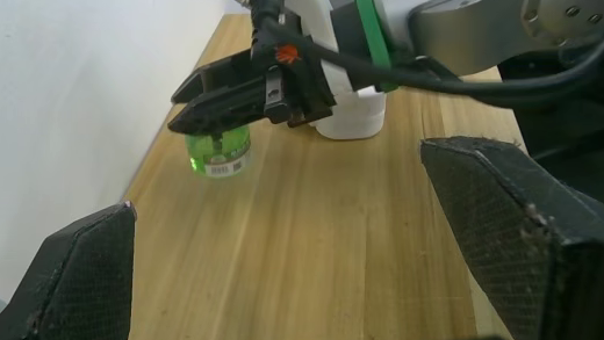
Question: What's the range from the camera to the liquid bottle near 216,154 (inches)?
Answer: 12.5 in

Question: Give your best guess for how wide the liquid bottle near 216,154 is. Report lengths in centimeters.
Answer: 4.3 cm

